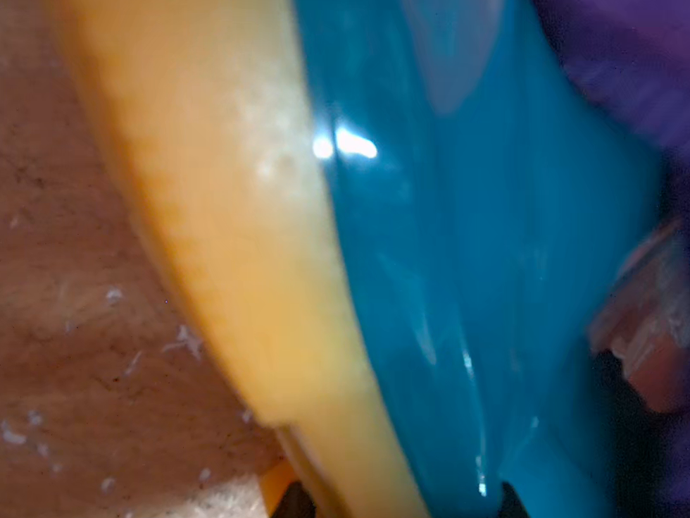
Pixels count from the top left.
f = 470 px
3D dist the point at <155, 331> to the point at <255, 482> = 44 mm
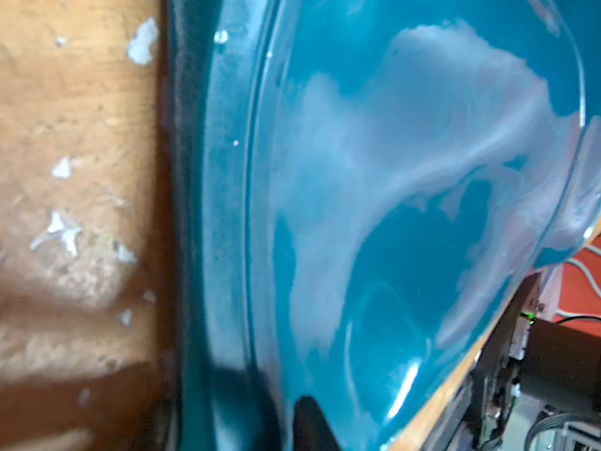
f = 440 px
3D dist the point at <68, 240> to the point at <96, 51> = 31 mm
